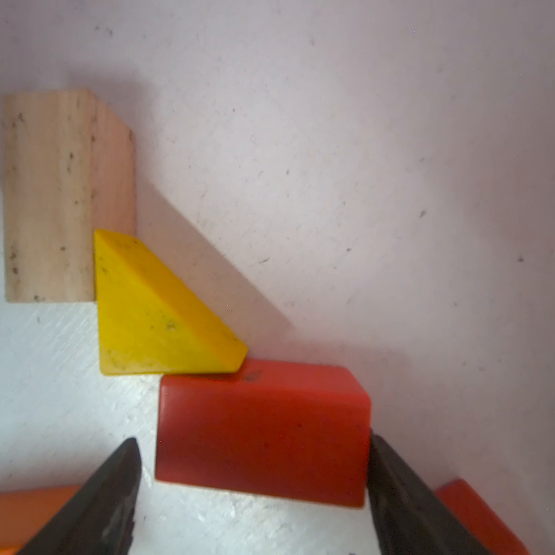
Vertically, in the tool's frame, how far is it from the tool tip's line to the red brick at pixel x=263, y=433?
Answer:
1.2 cm up
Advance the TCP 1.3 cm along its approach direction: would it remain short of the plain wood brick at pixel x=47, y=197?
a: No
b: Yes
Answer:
b
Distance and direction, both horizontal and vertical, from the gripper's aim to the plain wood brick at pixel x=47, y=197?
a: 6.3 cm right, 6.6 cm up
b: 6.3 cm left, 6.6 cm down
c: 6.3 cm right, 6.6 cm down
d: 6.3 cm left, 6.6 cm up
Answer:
d
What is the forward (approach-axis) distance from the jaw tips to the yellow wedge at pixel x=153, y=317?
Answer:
1.3 cm
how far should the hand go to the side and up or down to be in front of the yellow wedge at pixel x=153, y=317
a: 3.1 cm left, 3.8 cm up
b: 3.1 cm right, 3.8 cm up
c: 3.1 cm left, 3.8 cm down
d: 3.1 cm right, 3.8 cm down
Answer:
a
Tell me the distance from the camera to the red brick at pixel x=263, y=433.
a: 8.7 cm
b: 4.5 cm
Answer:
a
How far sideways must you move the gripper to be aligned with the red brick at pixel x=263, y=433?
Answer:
0.1 cm right
